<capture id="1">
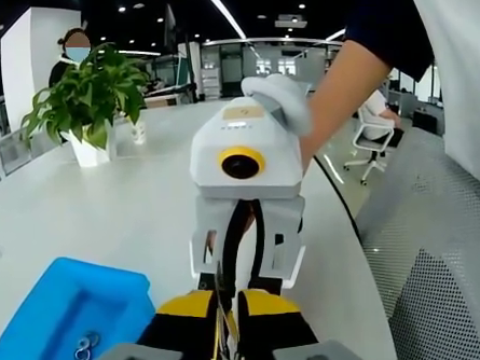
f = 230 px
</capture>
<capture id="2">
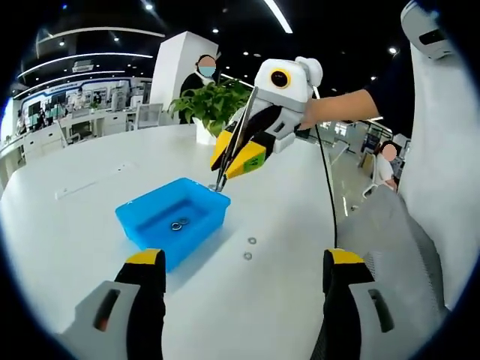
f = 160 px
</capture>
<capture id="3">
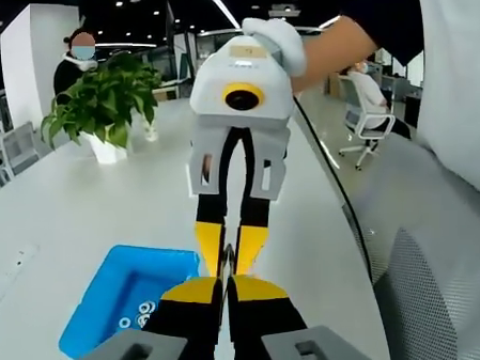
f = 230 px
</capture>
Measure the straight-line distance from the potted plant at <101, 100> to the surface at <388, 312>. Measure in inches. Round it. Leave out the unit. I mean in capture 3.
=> 28
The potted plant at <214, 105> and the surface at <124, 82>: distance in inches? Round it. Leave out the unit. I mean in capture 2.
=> 242
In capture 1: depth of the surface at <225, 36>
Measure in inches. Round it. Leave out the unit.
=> 194
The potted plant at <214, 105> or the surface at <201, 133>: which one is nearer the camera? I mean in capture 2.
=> potted plant at <214, 105>
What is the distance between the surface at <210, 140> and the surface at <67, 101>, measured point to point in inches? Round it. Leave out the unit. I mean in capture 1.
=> 20
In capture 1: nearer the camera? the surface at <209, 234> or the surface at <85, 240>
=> surface at <209, 234>
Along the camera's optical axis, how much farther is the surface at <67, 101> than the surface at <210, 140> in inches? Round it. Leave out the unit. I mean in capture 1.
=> 11
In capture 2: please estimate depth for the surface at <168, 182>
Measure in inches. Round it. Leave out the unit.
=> 15
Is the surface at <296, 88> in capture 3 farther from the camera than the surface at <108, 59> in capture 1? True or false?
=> false
